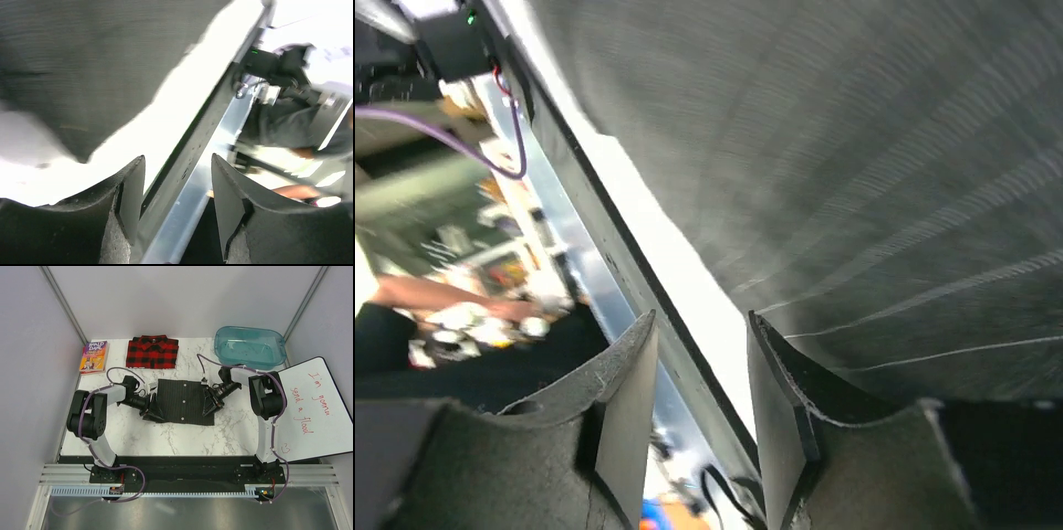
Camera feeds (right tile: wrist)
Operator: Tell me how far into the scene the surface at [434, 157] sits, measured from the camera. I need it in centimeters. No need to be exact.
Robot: Approx. 459 centimeters
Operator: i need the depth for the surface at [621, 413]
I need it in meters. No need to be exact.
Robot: Approx. 0.09 meters
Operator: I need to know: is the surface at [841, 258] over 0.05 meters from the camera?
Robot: Yes
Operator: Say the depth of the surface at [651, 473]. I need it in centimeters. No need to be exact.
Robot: Approx. 101 centimeters
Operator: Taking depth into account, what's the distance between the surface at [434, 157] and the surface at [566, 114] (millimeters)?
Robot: Approx. 5188 millimeters
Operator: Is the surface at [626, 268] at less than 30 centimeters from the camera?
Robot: No
